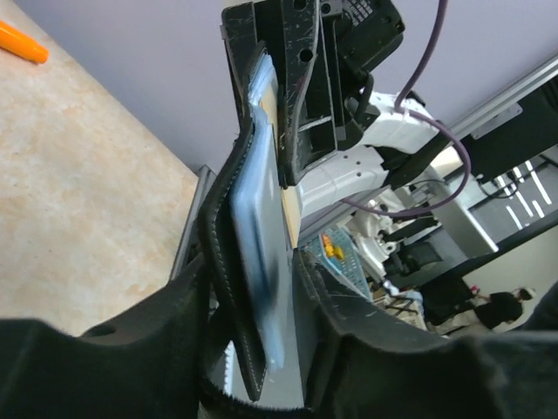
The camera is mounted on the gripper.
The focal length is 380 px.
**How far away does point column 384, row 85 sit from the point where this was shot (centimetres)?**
78.0 cm

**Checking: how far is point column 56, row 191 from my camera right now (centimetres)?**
44.5 cm

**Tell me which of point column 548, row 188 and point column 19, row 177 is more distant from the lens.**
Point column 548, row 188

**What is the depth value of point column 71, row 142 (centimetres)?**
52.2 cm

